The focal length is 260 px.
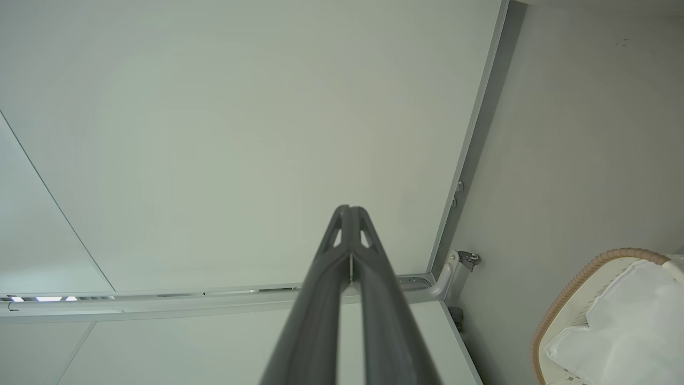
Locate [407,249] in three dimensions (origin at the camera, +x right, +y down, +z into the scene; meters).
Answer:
(0.238, 0.211, 0.940)

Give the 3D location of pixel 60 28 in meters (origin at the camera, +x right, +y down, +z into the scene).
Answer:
(-0.580, -0.337, 0.499)

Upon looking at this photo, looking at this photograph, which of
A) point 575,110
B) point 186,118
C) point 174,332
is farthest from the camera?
point 174,332

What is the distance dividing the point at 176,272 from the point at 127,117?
53.8 centimetres

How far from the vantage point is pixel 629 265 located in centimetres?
30.5

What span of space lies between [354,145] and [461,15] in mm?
380

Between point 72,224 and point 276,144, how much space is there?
2.148 feet

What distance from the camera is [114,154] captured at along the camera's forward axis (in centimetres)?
64.6

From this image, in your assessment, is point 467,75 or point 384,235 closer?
point 467,75

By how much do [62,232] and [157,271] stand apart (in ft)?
0.933

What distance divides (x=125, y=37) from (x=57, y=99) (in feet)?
0.758

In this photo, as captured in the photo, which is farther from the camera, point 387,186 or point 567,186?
point 387,186

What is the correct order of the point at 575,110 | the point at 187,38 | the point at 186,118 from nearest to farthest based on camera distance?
1. the point at 575,110
2. the point at 187,38
3. the point at 186,118

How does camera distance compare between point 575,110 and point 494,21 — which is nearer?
point 575,110

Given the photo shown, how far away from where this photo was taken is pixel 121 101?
23.04 inches

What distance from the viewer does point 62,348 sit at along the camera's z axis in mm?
677

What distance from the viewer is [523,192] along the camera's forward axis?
62.3cm

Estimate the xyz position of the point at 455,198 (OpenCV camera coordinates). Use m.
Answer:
(0.406, 0.026, 0.931)

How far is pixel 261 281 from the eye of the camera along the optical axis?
3.106ft

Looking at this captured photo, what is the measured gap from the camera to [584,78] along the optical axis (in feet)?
1.511

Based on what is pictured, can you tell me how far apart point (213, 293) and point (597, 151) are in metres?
1.126

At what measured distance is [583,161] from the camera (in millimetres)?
472

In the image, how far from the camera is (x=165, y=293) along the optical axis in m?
0.934
